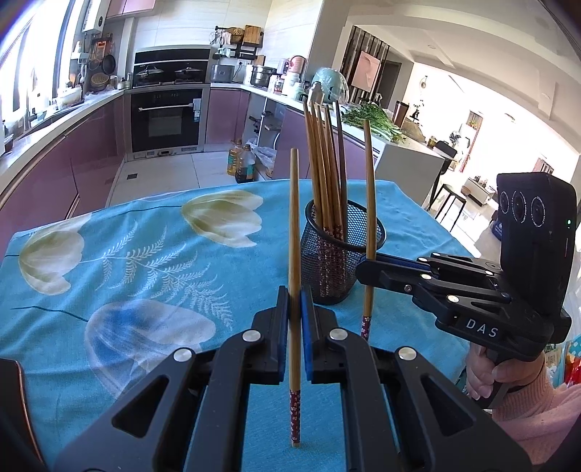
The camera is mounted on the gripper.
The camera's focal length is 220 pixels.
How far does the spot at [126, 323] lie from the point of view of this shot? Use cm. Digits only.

16.7

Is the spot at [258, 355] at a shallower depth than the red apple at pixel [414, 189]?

not in the image

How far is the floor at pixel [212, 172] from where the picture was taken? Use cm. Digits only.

192.9

